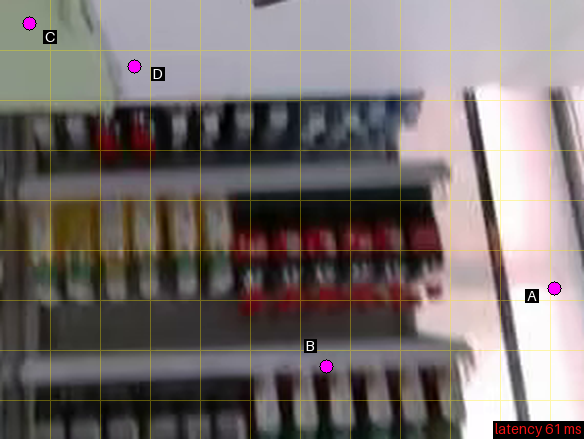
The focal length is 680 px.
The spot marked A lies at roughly 84.7 inches from the camera.
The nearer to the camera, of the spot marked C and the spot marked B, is the spot marked C.
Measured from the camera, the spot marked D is 18.8 inches away.
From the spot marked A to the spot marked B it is 51.5 inches.
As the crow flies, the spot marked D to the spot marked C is 3.5 inches.
